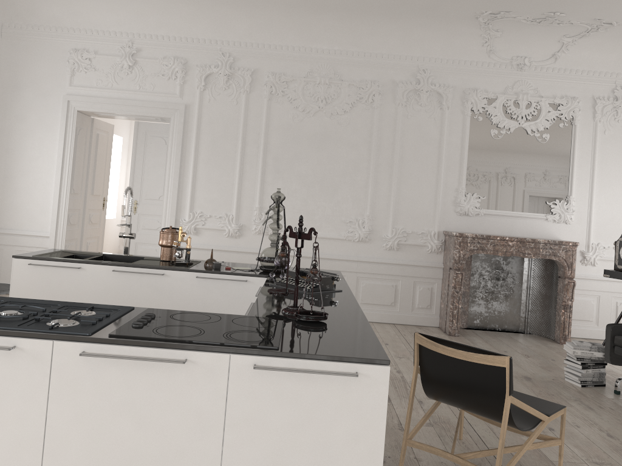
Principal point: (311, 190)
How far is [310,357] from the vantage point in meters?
1.93

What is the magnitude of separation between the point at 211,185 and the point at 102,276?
3052 millimetres

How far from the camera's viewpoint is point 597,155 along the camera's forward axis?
22.9 feet

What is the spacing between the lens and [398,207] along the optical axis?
6927 millimetres

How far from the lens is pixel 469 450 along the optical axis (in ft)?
10.8

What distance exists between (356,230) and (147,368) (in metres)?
5.11

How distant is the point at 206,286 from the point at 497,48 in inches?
198

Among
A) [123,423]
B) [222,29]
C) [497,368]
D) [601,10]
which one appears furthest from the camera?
[222,29]

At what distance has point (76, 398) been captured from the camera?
1911 millimetres

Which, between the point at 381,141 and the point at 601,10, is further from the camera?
the point at 381,141

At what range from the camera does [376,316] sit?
6.86m

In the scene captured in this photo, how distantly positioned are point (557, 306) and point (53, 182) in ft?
21.3

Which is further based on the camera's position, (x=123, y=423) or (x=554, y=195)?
(x=554, y=195)

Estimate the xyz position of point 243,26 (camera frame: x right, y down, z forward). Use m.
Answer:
(-0.86, -2.10, 6.87)

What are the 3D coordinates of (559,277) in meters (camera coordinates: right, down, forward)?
(3.06, 1.08, 6.62)

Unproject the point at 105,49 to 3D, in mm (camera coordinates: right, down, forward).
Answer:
(-2649, -1819, 6937)

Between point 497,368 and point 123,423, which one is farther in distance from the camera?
point 497,368

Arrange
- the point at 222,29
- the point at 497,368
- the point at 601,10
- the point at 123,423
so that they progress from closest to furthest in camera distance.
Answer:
the point at 123,423
the point at 497,368
the point at 601,10
the point at 222,29

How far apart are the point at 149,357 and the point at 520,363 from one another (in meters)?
4.56

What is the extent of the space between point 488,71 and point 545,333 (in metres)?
3.43

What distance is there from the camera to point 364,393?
1.93 m

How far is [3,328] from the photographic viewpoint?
6.40 feet

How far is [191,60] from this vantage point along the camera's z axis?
22.8 ft
